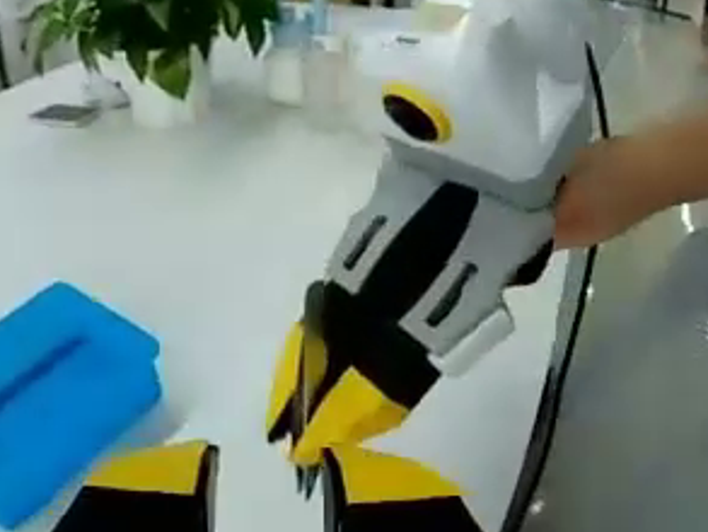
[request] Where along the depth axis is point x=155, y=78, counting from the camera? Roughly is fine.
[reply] About 0.64 m
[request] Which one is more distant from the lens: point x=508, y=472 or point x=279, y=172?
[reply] Point x=279, y=172
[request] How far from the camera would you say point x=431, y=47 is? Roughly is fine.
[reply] About 0.14 m
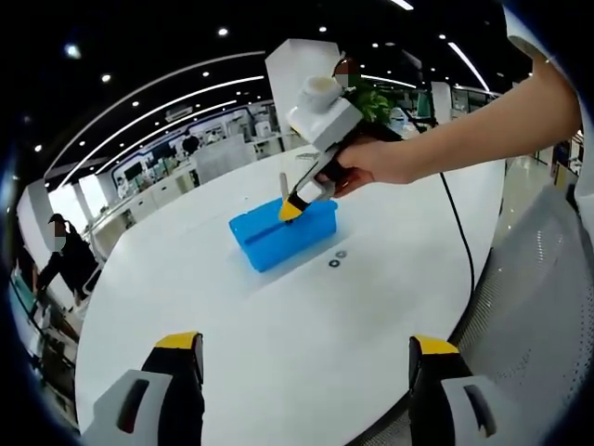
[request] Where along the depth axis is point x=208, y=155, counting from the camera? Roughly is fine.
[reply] About 1.40 m
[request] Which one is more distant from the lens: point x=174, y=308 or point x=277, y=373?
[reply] Point x=174, y=308
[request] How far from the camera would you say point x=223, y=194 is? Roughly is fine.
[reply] About 0.68 m
